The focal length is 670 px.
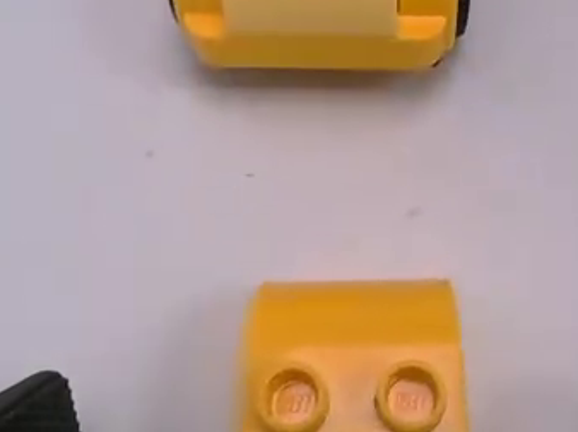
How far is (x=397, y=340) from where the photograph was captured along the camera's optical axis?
0.10 m

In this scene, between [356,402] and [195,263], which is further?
[195,263]

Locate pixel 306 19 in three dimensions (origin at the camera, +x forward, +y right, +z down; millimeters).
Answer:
(123, 3, -37)

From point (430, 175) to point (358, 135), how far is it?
0.02 m

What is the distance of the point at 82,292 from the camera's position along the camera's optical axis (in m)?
0.13

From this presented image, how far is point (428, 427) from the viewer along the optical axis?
87 millimetres

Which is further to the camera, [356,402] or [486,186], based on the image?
[486,186]

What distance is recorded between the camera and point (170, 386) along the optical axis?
120 millimetres

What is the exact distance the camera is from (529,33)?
0.15 metres

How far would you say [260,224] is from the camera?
0.13 meters

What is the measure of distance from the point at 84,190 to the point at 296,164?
0.04 metres

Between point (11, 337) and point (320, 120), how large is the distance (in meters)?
0.07

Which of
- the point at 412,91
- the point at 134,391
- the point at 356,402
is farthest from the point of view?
the point at 412,91

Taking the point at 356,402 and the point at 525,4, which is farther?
the point at 525,4

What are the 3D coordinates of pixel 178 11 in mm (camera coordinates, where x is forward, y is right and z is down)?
(132, -21, -40)

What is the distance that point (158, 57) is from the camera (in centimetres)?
15.4

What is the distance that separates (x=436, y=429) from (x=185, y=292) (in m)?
0.06

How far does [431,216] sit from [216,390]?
5.0cm

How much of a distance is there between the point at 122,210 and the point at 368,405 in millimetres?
68

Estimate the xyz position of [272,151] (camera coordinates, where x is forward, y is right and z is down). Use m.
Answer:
(0.139, -0.003, -0.013)

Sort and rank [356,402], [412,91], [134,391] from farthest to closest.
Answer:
[412,91], [134,391], [356,402]

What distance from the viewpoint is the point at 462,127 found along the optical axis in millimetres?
136

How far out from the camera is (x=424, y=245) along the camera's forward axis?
12.6cm
